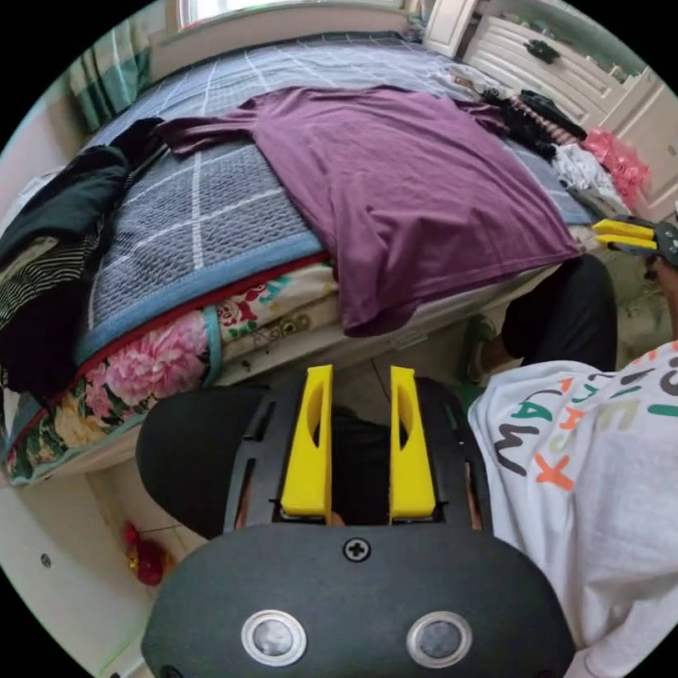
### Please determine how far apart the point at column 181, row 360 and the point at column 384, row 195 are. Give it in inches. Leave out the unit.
12.8

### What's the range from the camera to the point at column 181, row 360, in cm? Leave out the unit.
23.0

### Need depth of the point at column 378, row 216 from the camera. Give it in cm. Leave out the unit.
26.6

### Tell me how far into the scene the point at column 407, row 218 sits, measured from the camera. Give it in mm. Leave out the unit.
266

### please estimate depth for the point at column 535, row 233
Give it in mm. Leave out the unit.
320

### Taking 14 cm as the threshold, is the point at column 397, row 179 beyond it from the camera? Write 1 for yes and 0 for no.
1

